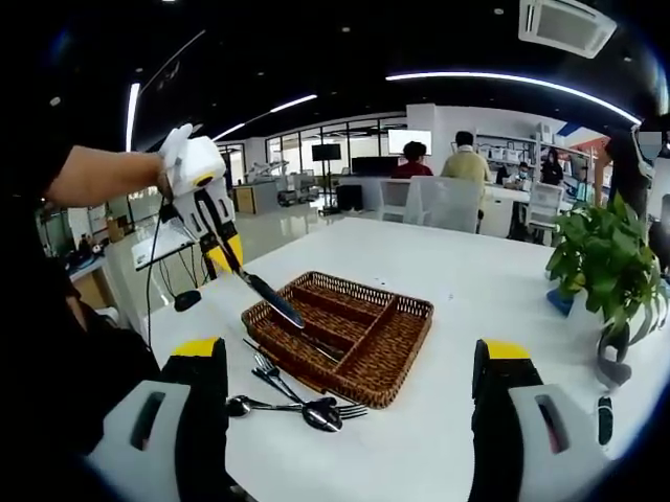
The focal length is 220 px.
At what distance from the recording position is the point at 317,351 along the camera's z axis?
397 millimetres

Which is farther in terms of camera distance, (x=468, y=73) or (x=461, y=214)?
(x=468, y=73)

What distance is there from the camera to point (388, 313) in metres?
0.475

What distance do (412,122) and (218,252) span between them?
5.777 m

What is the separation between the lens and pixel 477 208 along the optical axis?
1.074 metres

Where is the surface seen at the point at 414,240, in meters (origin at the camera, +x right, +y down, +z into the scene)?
(0.325, -0.020, 1.032)

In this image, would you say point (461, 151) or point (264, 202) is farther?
point (264, 202)

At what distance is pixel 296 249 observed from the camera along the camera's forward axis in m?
0.921

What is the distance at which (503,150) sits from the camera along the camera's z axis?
3.810 meters

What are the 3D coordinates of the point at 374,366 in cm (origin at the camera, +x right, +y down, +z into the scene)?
(5.1, 22.6, 35.9)

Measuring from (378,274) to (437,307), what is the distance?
0.246 m

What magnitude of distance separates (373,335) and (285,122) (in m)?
7.009

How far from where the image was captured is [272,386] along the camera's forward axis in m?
0.315

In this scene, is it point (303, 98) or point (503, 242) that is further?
point (303, 98)

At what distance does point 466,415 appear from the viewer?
0.229 meters

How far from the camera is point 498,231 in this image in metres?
2.372

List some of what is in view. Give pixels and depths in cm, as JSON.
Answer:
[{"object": "white table", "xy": [470, 293], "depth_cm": 57.3}, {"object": "tray", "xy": [403, 350], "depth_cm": 38.8}]

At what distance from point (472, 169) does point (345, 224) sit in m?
1.531
